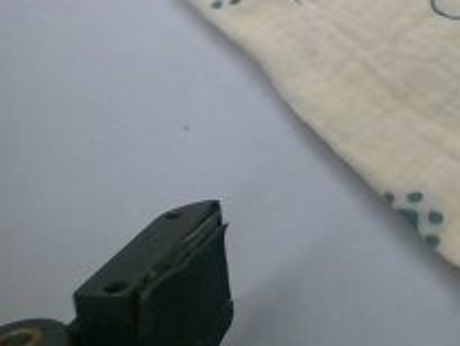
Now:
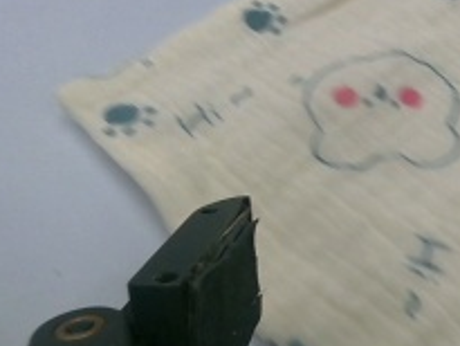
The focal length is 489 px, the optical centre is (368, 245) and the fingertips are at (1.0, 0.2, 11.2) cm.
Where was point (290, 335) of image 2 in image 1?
[409, 187]
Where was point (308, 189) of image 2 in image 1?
[426, 43]
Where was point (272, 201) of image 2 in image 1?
[387, 56]
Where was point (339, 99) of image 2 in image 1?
out of view
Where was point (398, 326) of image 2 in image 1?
out of view
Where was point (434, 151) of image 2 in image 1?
out of view
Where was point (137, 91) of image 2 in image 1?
out of view
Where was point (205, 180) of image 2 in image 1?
[314, 42]
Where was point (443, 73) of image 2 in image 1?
out of view
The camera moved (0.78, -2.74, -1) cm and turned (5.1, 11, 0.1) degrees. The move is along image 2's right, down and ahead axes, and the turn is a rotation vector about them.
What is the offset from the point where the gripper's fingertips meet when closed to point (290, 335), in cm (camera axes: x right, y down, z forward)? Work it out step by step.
In image 1: (409, 187)
Lens distortion: small
Without the rotation = (409, 187) rotated by (-5.1, -11, -0.1) degrees = (315, 231)
Parallax in y = 231 − 335 = -104 px
Pixels from centre = 231 − 245 = -14 px
Depth = (focal length × move down − pixels from centre × move ahead) / parallax = (489 × (-2.74) − (-14) × (-1)) / (-104) = (-1339.86 − 14) / (-104) = -1353.86 / (-104) = 13.0 cm
Right of the camera = (x − centre x) × depth / focal length = (290 − 368) × 13.0 / 489 = -2.1 cm
Down from the camera = (y − centre y) × depth / focal length = (335 − 245) × 13.0 / 489 = 2.4 cm
From the fingertips = (right, down, depth) − fingertips = (-2.1, 2.4, 13.0) − (1.0, 0.2, 11.2) = (-3.1, 2.2, 1.8) cm
Between the fingers? no
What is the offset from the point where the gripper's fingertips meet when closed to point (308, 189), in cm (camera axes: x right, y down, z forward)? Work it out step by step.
In image 1: (426, 43)
Lens distortion: small
Without the rotation = (426, 43) rotated by (-5.1, -11, -0.1) degrees = (331, 93)
Parallax in y = 93 − 189 = -96 px
Pixels from centre = 93 − 245 = -152 px
Depth = (focal length × move down − pixels from centre × move ahead) / parallax = (489 × (-2.74) − (-152) × (-1)) / (-96) = (-1339.86 − 152) / (-96) = -1491.86 / (-96) = 15.5 cm
Right of the camera = (x − centre x) × depth / focal length = (308 − 368) × 15.5 / 489 = -1.9 cm
Down from the camera = (y − centre y) × depth / focal length = (189 − 245) × 15.5 / 489 = -1.8 cm
From the fingertips = (right, down, depth) − fingertips = (-1.9, -1.8, 15.5) − (1.0, 0.2, 11.2) = (-2.9, -2.0, 4.3) cm
Between the fingers? no
